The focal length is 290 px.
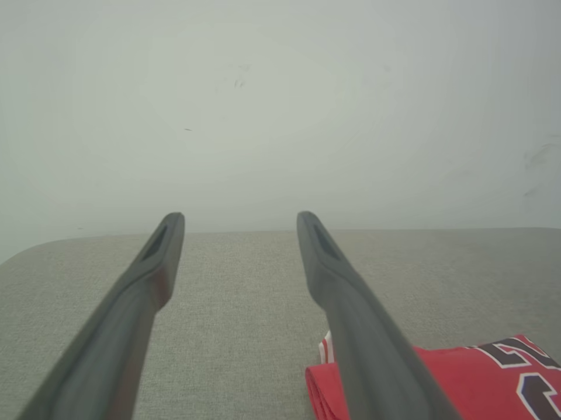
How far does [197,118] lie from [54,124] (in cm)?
29.5

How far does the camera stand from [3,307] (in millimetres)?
306

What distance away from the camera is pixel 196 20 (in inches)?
19.79

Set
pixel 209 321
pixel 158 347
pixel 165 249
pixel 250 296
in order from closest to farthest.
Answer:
pixel 165 249 < pixel 158 347 < pixel 209 321 < pixel 250 296

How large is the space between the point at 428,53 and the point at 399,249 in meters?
0.417

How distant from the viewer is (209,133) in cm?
58.7

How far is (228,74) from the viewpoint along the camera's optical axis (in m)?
0.548

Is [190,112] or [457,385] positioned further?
[190,112]

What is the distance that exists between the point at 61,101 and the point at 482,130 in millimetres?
909

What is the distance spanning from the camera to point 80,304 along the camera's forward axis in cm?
31.3

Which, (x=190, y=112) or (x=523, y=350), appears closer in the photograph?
(x=523, y=350)

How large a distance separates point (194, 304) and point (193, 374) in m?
0.086

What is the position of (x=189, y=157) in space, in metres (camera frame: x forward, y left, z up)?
(0.600, 0.195, 0.114)

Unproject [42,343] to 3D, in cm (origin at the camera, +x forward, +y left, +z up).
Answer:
(26.1, 23.7, -13.5)

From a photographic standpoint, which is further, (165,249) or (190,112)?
(190,112)

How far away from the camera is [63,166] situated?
1.856 feet

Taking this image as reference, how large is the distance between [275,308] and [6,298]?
33.7cm

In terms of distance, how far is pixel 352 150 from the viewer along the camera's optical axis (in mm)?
650

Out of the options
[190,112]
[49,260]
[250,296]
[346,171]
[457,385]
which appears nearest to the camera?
[457,385]

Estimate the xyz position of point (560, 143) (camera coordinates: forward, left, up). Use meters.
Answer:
(0.726, -0.682, 0.163)

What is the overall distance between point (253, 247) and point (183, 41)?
0.408 meters

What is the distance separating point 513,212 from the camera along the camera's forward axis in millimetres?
789

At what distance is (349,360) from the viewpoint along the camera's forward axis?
0.216 ft
